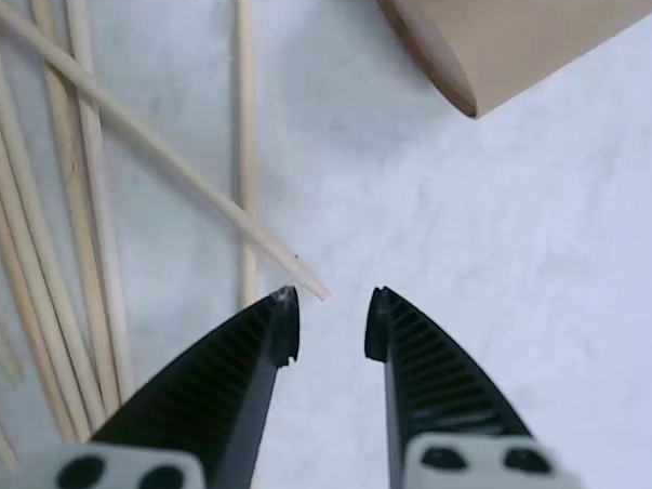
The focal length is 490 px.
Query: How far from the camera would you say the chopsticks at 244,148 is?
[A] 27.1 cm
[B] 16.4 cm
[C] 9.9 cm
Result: [B] 16.4 cm
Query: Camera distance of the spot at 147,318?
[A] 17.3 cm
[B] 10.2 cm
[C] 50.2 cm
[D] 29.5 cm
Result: [A] 17.3 cm
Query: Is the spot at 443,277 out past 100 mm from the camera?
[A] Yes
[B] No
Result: [A] Yes
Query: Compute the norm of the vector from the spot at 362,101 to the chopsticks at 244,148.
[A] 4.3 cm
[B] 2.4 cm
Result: [A] 4.3 cm
